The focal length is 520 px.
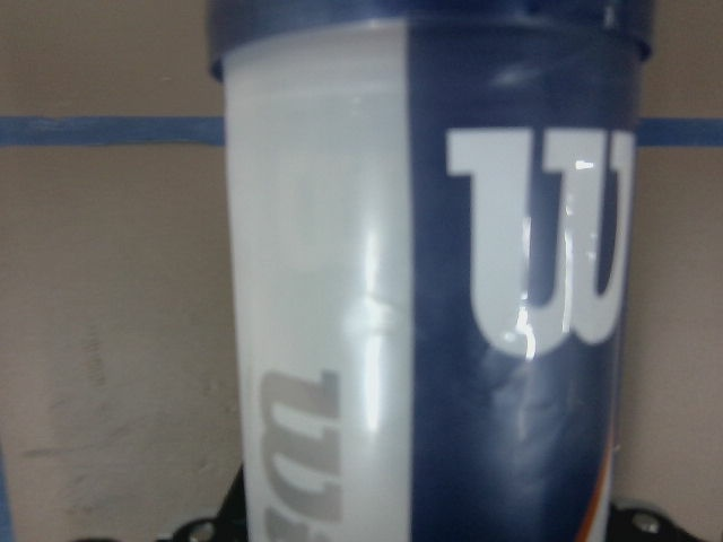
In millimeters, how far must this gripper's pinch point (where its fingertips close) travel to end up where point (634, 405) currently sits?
104

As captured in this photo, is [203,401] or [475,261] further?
[203,401]

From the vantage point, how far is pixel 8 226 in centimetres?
18.2

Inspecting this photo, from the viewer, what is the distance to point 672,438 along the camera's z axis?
20.8 cm

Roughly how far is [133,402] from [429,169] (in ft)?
0.48

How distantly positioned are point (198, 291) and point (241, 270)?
52 mm

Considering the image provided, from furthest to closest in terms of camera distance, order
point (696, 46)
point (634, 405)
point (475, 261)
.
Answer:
point (634, 405) > point (696, 46) > point (475, 261)

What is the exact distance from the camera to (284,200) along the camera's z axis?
12.9 cm

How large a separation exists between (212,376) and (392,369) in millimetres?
98

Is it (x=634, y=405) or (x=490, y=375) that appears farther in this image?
(x=634, y=405)

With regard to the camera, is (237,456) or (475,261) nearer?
(475,261)

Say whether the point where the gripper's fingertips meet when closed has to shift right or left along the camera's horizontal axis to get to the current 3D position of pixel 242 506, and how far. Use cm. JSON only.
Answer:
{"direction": "left", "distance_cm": 3.9}

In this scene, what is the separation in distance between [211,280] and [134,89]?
2.72 inches

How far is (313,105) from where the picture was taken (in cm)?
12.4

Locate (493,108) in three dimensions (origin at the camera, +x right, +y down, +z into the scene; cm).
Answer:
(3.0, -3.7, 11.9)

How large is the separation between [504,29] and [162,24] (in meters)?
0.12

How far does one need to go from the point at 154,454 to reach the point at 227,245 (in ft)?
0.28

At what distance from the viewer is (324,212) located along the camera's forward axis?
12.3 centimetres

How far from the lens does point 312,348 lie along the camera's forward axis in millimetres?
126

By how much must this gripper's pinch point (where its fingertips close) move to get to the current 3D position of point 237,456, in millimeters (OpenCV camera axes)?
(-60, 13, 41)

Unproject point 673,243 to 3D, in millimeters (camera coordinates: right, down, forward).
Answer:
(115, -11, 194)

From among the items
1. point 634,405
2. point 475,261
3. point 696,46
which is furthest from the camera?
point 634,405

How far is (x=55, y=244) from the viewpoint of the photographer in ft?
0.60

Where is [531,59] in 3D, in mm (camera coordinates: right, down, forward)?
(39, -49, 121)

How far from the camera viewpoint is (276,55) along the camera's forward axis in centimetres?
13.0

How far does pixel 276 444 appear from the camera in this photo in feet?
0.43

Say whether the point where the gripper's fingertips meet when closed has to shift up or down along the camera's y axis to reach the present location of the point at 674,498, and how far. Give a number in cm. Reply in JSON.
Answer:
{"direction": "down", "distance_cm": 3.5}
